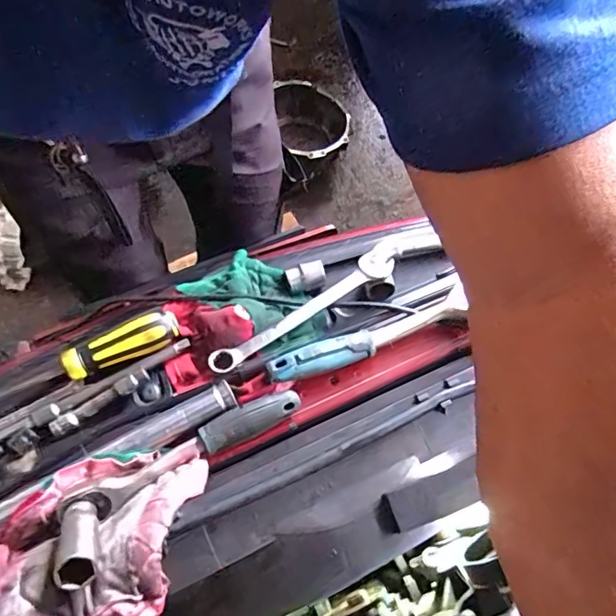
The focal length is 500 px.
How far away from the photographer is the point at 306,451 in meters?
0.406

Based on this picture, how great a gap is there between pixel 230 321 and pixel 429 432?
204 mm

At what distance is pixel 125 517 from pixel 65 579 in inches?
2.17

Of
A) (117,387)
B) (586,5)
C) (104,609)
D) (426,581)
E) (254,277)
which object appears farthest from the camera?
(426,581)

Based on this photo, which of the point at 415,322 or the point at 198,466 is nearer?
the point at 198,466

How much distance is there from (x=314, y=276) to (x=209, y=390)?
0.161 m

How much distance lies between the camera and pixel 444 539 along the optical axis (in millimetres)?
777

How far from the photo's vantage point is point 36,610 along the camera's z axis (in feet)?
1.046

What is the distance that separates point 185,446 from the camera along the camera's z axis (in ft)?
1.359

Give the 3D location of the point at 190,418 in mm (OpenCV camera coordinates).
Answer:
(-97, 92, 419)

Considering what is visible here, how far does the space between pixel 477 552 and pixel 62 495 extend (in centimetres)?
41.4

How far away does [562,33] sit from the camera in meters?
0.147

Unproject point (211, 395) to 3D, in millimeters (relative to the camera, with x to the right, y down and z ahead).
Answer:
(-82, 74, 426)

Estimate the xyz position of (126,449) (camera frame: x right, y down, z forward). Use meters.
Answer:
(-0.146, 0.114, 0.405)

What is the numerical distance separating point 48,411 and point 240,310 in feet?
0.625

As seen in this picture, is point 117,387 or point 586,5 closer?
point 586,5

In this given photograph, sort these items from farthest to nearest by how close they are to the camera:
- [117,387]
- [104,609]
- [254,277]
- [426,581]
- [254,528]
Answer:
1. [426,581]
2. [254,277]
3. [117,387]
4. [254,528]
5. [104,609]

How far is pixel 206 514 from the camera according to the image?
0.380 metres

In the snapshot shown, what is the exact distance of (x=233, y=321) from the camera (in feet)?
1.556

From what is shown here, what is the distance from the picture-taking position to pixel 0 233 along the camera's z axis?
1.427 meters

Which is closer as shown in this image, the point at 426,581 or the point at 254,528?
the point at 254,528

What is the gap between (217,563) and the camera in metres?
0.368

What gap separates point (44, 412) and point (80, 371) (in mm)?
46
